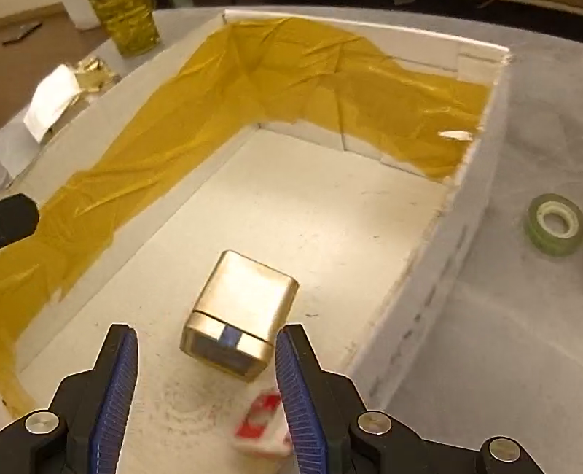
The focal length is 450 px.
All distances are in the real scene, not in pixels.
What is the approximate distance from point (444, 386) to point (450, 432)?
0.027 meters

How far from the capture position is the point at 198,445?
231mm

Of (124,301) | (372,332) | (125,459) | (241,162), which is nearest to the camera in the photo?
(372,332)

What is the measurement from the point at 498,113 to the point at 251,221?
0.194 metres

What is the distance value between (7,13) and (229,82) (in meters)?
3.510

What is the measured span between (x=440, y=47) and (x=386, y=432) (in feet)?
0.785

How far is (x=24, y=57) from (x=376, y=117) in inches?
99.80

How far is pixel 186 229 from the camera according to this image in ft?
1.121

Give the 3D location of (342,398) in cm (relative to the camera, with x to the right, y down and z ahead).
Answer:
(1.2, 3.4, 9.2)

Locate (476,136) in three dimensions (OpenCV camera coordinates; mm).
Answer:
(81, -41, 179)

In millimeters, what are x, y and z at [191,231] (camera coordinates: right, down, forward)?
(-77, -4, 339)

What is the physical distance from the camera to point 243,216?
1.117ft

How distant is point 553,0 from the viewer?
1114 mm

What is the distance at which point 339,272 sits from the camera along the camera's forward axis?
296 millimetres

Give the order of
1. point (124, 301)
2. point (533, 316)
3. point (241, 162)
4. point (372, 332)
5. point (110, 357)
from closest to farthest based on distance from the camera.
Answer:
1. point (110, 357)
2. point (372, 332)
3. point (533, 316)
4. point (124, 301)
5. point (241, 162)

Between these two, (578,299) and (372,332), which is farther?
(578,299)

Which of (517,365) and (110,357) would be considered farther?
(517,365)

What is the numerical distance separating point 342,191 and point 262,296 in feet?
0.430

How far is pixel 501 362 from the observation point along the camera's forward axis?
0.780 ft

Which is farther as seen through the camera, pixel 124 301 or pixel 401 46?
pixel 124 301

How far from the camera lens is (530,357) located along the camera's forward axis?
23.5 centimetres

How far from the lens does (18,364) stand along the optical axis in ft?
0.869

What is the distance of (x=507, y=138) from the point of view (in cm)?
35.5
